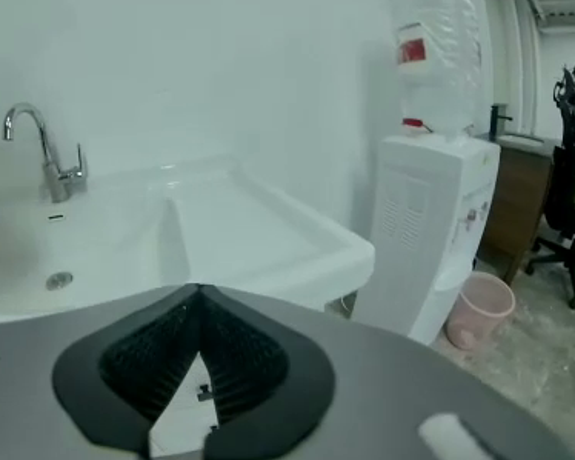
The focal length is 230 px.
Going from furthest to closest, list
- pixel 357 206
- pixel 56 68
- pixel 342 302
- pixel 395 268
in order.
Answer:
pixel 342 302
pixel 357 206
pixel 395 268
pixel 56 68

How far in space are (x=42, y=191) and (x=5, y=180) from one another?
133 millimetres

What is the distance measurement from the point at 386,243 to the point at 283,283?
0.70 meters

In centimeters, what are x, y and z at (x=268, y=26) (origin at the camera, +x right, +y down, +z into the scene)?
(-1.2, -62.1, 56.4)

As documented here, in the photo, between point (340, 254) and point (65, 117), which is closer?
point (340, 254)

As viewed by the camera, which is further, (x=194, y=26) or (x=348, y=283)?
(x=194, y=26)

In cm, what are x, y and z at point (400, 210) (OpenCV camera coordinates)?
(36.7, -5.3, 78.0)

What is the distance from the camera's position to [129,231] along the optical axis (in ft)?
1.29

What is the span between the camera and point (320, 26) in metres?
0.66

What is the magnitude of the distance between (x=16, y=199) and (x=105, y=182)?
0.30m

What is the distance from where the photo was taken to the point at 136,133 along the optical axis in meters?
0.50

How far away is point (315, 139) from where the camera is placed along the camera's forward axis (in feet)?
2.71

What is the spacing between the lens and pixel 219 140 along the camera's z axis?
2.105ft

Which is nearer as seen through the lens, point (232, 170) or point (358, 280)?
point (358, 280)

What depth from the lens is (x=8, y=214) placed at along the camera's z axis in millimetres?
321

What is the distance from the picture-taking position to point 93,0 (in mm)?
265

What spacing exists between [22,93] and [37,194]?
307 millimetres

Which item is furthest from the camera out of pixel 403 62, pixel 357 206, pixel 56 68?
pixel 357 206

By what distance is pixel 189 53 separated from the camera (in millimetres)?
481

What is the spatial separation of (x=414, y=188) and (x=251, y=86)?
0.58 m

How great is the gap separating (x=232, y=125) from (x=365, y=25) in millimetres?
717

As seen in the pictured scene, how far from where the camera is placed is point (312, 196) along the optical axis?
92.9 centimetres

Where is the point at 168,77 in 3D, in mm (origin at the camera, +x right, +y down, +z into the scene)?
(-304, -413, 481)
